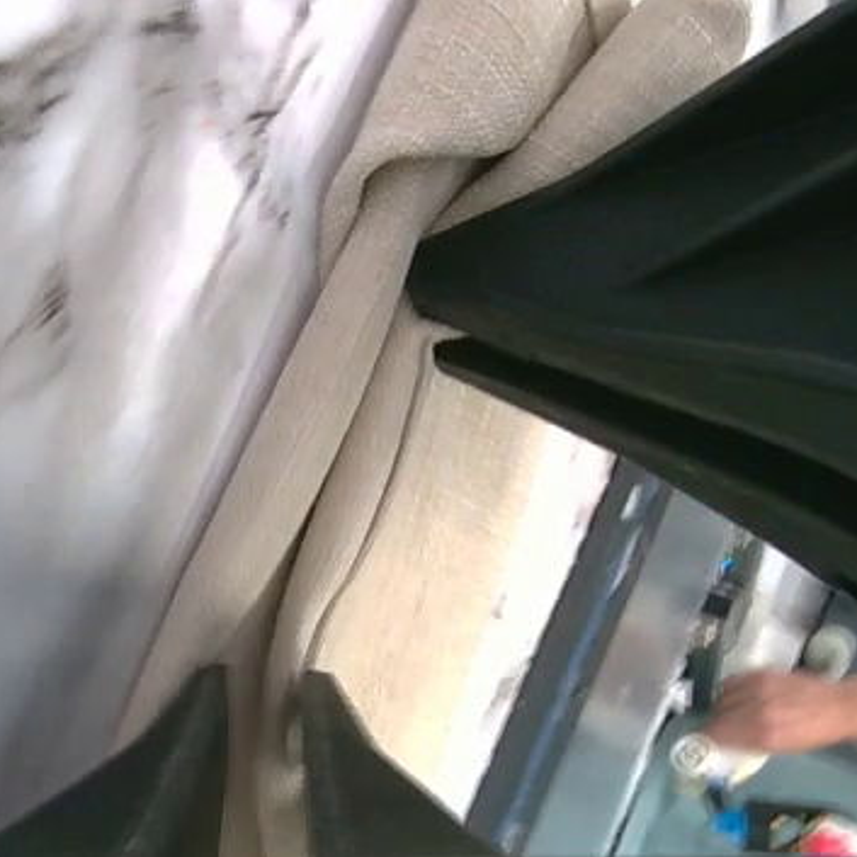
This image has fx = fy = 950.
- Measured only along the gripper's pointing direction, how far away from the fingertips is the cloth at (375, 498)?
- Around 3.7 cm.
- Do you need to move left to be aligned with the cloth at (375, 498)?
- No.
